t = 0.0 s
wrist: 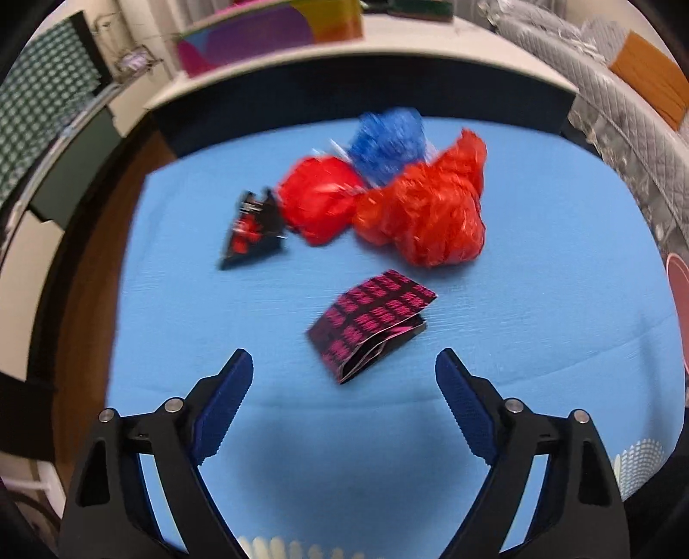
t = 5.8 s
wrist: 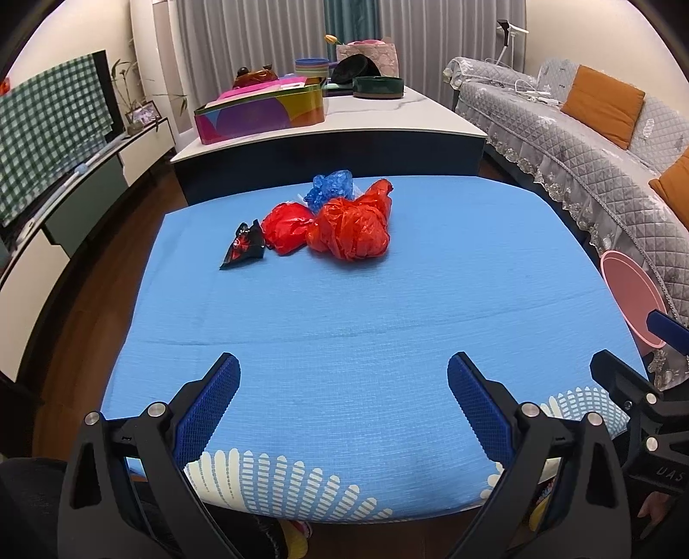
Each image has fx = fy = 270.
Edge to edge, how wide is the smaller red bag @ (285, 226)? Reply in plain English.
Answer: For the smaller red bag @ (285, 226), the width is 0.073 m.
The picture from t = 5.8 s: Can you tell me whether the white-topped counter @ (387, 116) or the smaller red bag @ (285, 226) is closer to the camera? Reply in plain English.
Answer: Of the smaller red bag @ (285, 226) and the white-topped counter @ (387, 116), the one nearer the lens is the smaller red bag.
